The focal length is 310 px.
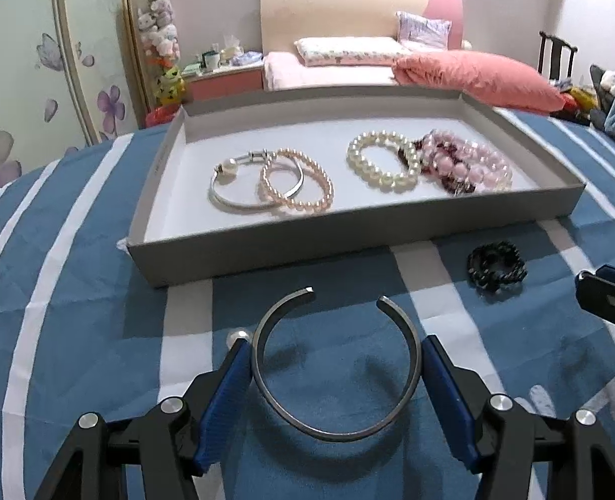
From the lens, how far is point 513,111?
0.362 meters

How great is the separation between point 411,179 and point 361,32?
2.069 m

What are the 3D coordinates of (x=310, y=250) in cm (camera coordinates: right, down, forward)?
(0.2, 0.0, 16.2)

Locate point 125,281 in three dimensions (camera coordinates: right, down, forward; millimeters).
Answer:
(-112, 18, 165)

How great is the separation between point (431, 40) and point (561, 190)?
2.137 metres

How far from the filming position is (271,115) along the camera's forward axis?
293 millimetres

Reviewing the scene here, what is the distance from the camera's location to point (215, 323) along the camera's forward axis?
14.5cm

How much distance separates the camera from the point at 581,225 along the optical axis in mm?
187

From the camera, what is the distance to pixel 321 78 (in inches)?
52.09

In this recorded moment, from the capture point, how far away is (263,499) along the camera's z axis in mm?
89

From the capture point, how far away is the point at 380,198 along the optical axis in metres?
0.205

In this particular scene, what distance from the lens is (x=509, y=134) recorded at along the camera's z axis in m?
0.251

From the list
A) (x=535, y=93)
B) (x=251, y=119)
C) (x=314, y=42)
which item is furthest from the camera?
(x=314, y=42)

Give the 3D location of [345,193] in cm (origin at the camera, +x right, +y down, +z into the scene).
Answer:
(2.6, -3.9, 21.0)

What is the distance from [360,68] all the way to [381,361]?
5.597 ft

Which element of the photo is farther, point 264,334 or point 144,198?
point 144,198

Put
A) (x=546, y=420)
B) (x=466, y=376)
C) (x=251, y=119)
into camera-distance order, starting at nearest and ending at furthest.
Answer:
1. (x=546, y=420)
2. (x=466, y=376)
3. (x=251, y=119)

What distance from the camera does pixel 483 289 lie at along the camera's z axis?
0.496 feet

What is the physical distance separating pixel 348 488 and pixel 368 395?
4.1 cm

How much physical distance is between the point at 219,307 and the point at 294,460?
8.3 cm

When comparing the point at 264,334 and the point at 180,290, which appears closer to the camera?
the point at 264,334

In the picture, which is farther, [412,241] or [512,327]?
[412,241]

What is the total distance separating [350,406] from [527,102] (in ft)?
4.614
